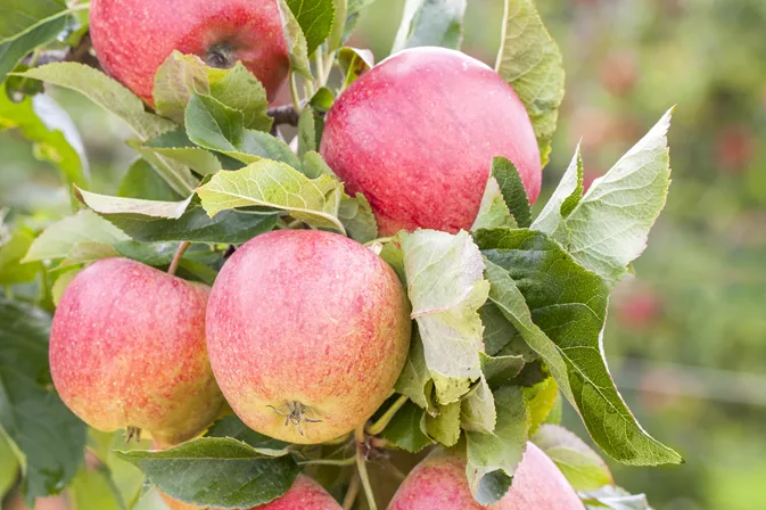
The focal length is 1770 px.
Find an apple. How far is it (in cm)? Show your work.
Pixel: (427, 138)
Endpoints: (321, 149), (532, 128)
Size in the image = sqrt((532 - 321)**2 + (149 - 128)**2) = 212 px
Actual size ~ 7.4 cm
Depth = focal length * actual size / size in the image = 1770 * 7.4 / 212 = 61.8 cm
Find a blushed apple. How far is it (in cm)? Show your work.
Pixel: (307, 334)
Endpoints: (304, 441), (307, 230)
Size in the image = sqrt((307 - 304)**2 + (441 - 230)**2) = 211 px
Actual size ~ 6.9 cm
Depth = focal length * actual size / size in the image = 1770 * 6.9 / 211 = 57.9 cm
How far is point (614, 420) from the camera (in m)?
0.578
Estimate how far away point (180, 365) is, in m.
0.628
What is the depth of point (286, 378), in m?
0.578
